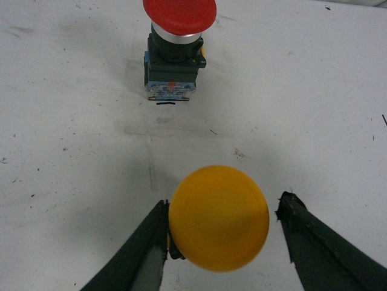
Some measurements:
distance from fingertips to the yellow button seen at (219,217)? 1.5 cm from the fingertips.
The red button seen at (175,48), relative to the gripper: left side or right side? My answer: left.
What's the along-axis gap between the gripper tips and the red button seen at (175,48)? Still 7.2 cm.
